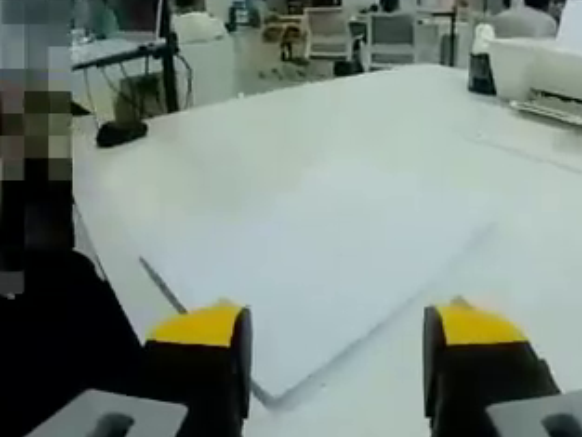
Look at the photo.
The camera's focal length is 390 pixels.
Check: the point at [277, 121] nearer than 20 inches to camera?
no

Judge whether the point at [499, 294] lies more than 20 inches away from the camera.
no

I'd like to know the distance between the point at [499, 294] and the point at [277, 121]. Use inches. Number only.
21.1

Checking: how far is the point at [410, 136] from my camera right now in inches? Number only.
24.7

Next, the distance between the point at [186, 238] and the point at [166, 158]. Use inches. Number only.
9.1

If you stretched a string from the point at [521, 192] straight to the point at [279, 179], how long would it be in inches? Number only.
12.4

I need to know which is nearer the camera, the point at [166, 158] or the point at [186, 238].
point at [186, 238]

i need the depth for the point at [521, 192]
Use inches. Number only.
17.1

